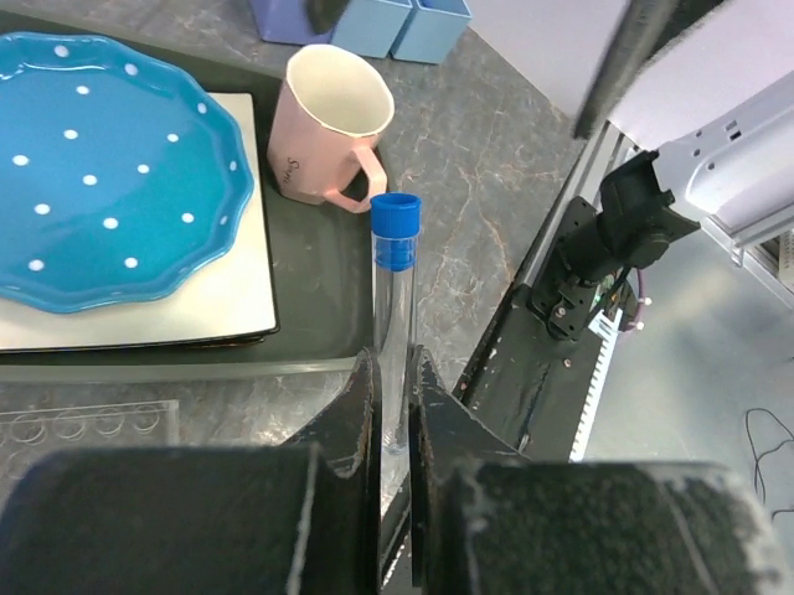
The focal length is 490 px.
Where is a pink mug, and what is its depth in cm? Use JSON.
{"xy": [335, 110], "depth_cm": 39.5}
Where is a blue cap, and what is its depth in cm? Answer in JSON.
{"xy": [395, 217], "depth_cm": 12.0}
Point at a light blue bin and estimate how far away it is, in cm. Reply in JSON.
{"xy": [431, 31], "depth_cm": 54.5}
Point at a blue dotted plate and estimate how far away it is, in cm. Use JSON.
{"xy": [128, 180], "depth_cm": 31.7}
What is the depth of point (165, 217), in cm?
31.8
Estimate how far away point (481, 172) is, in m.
0.559
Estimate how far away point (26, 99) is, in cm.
30.9
